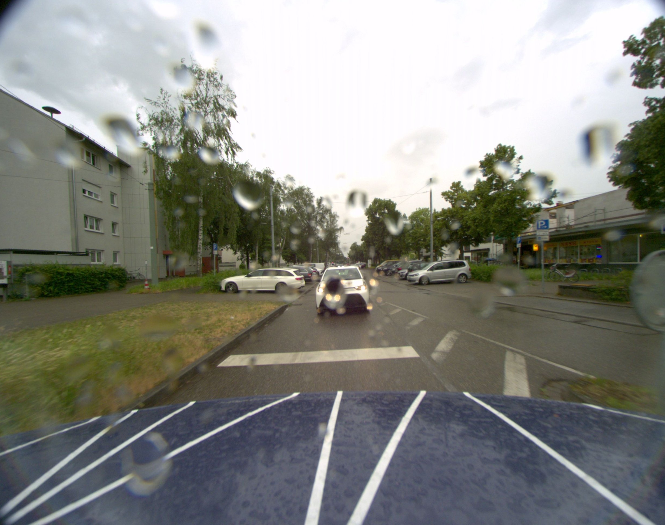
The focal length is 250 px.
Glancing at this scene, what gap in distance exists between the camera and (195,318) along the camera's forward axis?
8.16m

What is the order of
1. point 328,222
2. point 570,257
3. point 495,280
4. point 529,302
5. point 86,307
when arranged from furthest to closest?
point 328,222 → point 570,257 → point 495,280 → point 86,307 → point 529,302

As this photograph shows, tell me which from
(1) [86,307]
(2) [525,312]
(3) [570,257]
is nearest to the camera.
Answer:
(2) [525,312]

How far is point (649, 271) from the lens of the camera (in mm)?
15930

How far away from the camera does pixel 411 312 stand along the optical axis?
7958mm

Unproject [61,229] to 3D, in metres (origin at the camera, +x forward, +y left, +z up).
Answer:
(18.15, 19.09, 2.32)

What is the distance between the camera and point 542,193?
1864cm

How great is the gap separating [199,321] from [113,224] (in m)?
23.1

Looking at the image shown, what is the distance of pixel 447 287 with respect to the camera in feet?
50.5

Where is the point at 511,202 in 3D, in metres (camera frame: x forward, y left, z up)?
(19.63, -14.62, 4.91)

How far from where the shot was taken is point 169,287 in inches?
616

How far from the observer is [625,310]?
723 centimetres

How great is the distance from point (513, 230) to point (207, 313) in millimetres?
22232

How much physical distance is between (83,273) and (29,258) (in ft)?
6.58

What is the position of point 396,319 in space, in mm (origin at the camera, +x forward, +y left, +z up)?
(7130, -1919, -1668)

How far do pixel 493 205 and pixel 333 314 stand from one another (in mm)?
20337

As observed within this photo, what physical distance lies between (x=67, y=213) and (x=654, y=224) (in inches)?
1550

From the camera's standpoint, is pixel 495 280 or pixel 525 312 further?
pixel 495 280

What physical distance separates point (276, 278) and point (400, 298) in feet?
23.1

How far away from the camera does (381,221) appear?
42.1 metres

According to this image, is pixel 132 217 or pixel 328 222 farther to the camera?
pixel 328 222

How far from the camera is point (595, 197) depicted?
1918 centimetres

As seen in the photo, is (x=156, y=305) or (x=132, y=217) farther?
(x=132, y=217)
